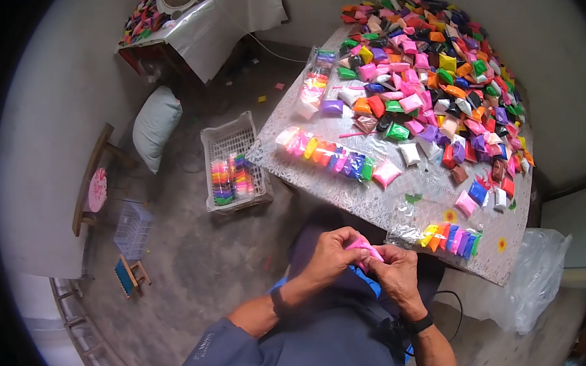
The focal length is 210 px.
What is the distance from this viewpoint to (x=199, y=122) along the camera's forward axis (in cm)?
151.9

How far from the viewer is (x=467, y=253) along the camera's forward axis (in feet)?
1.196

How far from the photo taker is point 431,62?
1.542 feet

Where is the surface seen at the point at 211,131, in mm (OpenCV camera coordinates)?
(-535, -336, 1264)

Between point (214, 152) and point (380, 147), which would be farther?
point (214, 152)

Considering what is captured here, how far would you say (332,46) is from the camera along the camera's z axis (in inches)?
25.31

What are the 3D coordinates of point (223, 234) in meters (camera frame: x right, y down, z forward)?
(-0.403, 0.293, 1.142)

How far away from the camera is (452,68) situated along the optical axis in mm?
429

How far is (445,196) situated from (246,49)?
5.333ft

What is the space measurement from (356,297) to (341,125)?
0.458 meters

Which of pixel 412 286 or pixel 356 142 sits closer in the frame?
pixel 412 286

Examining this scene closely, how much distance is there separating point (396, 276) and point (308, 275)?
143mm

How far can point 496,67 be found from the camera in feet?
1.164

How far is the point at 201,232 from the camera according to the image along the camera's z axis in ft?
3.844

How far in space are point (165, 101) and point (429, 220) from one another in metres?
1.212

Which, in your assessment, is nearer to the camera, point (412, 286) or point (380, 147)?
point (412, 286)

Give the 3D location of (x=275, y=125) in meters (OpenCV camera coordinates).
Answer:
(-0.052, -0.168, 0.599)

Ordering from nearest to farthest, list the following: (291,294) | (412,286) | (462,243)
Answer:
(412,286), (291,294), (462,243)

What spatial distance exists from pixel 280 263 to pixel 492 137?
113.9 centimetres

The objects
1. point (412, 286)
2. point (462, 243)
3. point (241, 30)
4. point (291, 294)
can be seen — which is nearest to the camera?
point (412, 286)

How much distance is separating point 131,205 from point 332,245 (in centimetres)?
162.3

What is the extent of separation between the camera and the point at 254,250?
3.644 ft

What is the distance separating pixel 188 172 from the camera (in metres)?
1.405
